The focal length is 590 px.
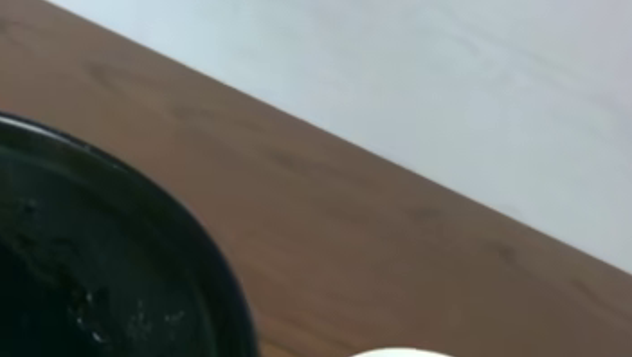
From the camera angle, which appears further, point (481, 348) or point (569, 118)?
point (569, 118)

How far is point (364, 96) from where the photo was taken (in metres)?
0.596

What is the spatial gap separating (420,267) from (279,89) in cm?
25.3

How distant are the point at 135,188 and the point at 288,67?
26.4 cm

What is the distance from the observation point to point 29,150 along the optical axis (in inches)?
15.26

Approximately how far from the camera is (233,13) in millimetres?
597

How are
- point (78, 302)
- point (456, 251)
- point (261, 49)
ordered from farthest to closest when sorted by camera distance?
point (261, 49) → point (456, 251) → point (78, 302)

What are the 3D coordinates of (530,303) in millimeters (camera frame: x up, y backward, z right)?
(-103, -482, 176)

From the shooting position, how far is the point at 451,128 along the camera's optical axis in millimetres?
587

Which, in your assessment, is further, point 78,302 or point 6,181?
point 6,181

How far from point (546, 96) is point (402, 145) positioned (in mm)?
143

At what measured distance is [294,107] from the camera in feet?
2.035

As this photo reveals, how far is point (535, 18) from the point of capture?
53.0 centimetres

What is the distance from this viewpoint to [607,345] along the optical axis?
1.540 ft

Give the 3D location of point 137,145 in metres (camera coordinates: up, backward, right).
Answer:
(0.026, -0.464, -0.143)

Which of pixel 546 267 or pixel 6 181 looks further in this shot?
pixel 546 267

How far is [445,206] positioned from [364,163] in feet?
0.296

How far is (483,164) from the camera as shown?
0.594 meters

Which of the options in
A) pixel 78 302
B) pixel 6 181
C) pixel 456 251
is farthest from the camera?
pixel 456 251

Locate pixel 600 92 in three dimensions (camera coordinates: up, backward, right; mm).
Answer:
(77, -541, 258)

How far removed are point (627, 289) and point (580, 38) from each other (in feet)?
0.796

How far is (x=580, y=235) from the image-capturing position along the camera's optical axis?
1.959 ft

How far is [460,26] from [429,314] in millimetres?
275
